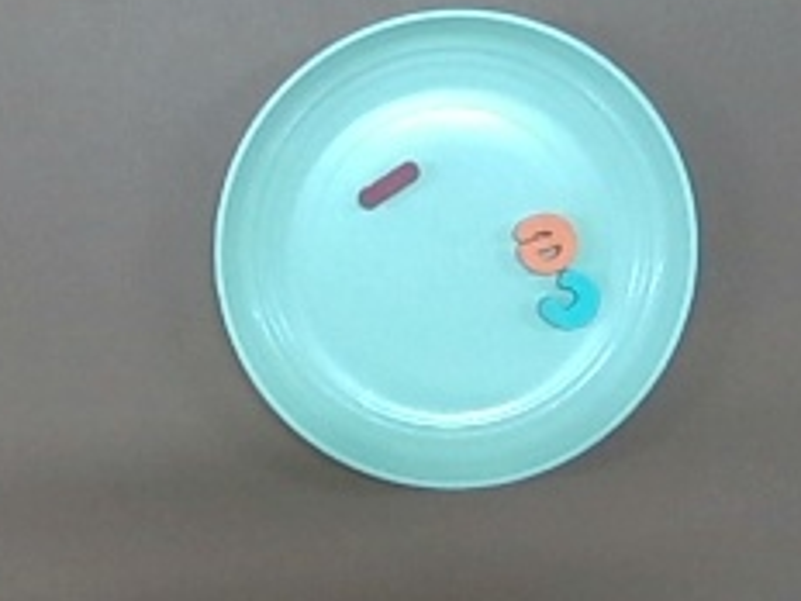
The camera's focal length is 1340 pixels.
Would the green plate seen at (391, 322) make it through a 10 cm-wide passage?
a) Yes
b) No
b
